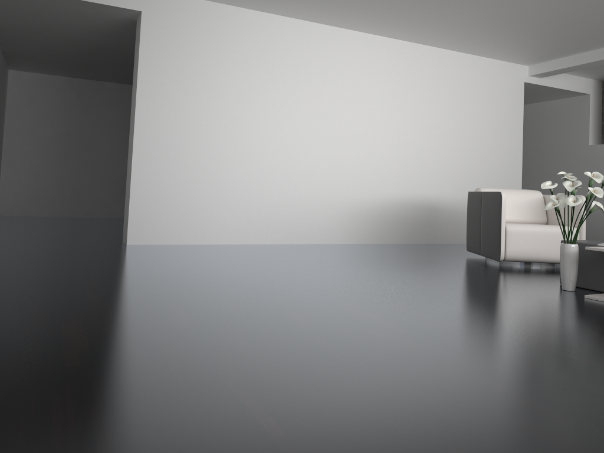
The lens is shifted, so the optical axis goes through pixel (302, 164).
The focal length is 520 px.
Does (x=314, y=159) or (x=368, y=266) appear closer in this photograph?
(x=368, y=266)

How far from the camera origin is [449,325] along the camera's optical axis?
2.36 meters

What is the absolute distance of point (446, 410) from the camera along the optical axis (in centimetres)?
141

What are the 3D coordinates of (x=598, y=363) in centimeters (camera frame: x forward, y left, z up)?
(190, -109, -73)

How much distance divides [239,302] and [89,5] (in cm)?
364

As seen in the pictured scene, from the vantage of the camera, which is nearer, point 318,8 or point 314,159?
point 318,8

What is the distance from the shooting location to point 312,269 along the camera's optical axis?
3.88 metres

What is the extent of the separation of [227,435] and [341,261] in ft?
10.7

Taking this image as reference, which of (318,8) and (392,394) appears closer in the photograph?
(392,394)

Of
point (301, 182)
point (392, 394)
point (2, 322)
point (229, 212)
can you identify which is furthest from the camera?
point (301, 182)

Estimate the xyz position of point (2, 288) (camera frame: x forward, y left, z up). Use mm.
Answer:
(2715, 1565, -651)

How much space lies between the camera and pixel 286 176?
5684 millimetres

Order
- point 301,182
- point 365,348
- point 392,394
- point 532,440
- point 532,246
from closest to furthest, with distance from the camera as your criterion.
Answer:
1. point 532,440
2. point 392,394
3. point 365,348
4. point 532,246
5. point 301,182

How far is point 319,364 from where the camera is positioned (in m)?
1.74

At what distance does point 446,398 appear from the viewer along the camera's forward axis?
1.50 m

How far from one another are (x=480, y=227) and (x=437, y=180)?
166 centimetres

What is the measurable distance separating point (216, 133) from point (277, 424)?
168 inches

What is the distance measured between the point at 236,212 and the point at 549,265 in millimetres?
3029

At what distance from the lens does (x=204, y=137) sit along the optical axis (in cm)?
530

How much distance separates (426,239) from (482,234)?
1.59m

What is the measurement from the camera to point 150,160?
16.6 ft

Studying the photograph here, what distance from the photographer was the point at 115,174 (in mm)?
8703

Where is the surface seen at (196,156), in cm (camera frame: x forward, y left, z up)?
(526, 107, 8)
